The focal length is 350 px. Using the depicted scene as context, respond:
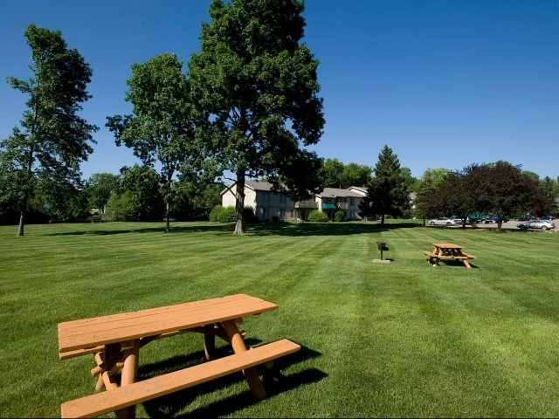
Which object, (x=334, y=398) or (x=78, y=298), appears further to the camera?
(x=78, y=298)

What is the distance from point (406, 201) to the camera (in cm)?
5234

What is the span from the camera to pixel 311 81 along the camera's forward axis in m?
28.2

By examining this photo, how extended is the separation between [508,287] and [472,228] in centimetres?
4275

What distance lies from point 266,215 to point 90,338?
57761 mm

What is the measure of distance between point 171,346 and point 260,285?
4350 millimetres

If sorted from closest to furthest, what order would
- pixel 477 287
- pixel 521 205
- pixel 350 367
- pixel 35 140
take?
pixel 350 367
pixel 477 287
pixel 35 140
pixel 521 205

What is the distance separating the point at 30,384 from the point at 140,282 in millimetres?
5834

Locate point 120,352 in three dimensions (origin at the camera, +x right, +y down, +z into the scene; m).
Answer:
(-1.98, 1.78, 4.43)

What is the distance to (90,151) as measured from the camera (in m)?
33.2

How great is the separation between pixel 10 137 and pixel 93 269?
2462cm

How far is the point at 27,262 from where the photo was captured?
44.2 ft

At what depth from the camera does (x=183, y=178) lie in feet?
104

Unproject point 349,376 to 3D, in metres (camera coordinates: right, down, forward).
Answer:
(0.94, 2.24, 4.75)

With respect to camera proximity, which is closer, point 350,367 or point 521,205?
point 350,367

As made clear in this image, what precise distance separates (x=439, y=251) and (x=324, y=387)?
37.6ft

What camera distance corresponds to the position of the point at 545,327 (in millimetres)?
6828

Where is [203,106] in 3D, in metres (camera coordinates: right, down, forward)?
(-6.23, -8.36, 28.89)

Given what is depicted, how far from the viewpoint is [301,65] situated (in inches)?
1116

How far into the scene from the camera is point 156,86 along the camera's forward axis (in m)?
34.9

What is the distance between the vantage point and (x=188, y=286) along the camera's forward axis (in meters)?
9.77

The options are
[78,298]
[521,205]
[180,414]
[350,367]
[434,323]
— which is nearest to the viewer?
[180,414]

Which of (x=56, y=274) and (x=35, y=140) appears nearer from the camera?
(x=56, y=274)
